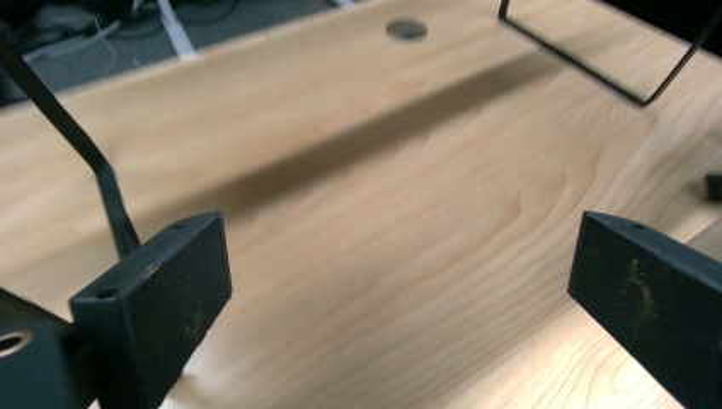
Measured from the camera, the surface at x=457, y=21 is 43 cm away.
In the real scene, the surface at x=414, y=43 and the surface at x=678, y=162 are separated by 27 cm, point to point.
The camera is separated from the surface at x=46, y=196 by 28 cm.
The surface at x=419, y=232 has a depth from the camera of 26 cm.
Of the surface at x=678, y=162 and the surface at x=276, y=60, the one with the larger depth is the surface at x=276, y=60.
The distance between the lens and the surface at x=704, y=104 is 35 cm.
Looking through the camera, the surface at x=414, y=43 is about 40 cm away.
